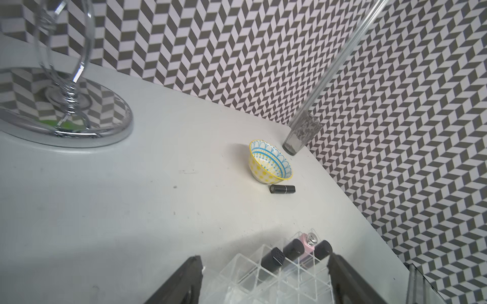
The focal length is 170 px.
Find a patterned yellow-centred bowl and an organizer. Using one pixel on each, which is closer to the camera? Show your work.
Patterned yellow-centred bowl: at (271, 163), depth ≈ 44.8 cm
Organizer: at (244, 284), depth ≈ 22.9 cm
Compare the depths: 22.9 < 44.8
Closer to the camera: organizer
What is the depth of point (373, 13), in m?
0.64
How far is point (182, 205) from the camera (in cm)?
25.9
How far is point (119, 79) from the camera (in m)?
0.38
